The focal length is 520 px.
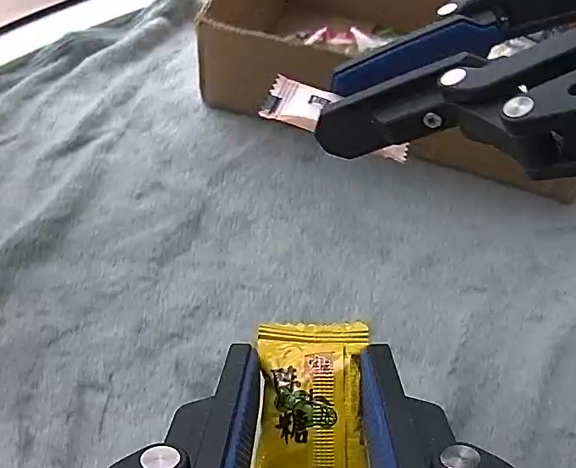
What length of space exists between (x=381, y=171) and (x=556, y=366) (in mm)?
145

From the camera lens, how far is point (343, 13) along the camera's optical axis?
0.41m

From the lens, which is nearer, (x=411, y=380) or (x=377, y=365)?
(x=377, y=365)

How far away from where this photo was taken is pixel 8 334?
21.3cm

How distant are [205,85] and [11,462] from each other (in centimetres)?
23.8

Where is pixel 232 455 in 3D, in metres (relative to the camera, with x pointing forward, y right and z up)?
(0.083, -0.010, -0.038)

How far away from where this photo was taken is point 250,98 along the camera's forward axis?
12.18 inches

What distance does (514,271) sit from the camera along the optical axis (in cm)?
25.0

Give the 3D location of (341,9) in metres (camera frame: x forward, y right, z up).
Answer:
(0.406, 0.043, 0.188)

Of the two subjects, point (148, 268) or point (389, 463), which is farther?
point (148, 268)

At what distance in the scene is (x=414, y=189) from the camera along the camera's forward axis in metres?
0.28

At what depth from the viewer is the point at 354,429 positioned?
0.375 ft

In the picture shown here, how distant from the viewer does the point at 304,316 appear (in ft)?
0.75

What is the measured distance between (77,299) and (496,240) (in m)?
0.21

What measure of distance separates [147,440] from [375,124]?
14.4 cm

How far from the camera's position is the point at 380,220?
0.27 m

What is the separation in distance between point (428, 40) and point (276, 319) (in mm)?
136

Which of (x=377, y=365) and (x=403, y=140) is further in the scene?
(x=403, y=140)

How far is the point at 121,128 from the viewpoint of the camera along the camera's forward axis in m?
0.31

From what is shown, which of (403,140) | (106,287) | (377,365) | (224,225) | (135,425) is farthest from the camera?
(224,225)

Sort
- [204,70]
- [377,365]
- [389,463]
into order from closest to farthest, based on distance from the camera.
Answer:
[389,463]
[377,365]
[204,70]

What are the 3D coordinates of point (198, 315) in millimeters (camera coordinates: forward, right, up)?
(227, -40, -36)

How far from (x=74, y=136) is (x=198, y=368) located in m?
0.17
